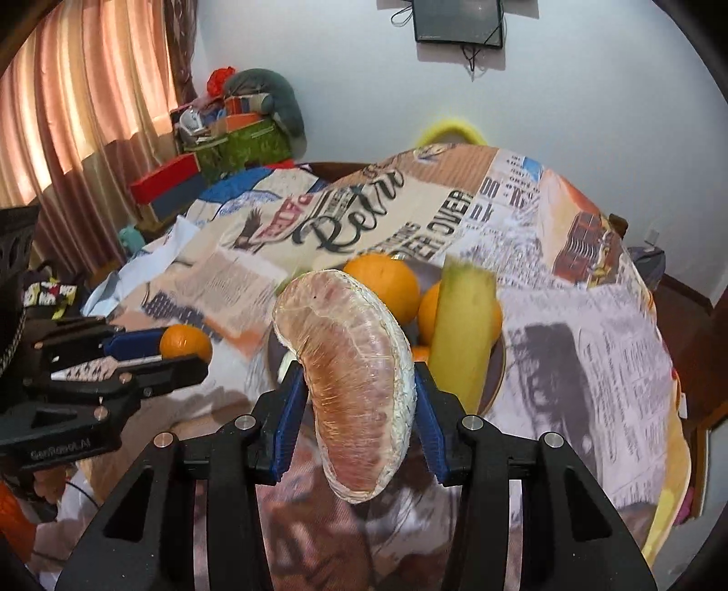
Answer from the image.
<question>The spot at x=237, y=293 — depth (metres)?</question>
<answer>About 0.28 metres</answer>
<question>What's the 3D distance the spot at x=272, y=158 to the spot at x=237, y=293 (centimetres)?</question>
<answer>About 148 centimetres</answer>
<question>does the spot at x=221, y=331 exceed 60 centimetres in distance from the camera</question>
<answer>No</answer>
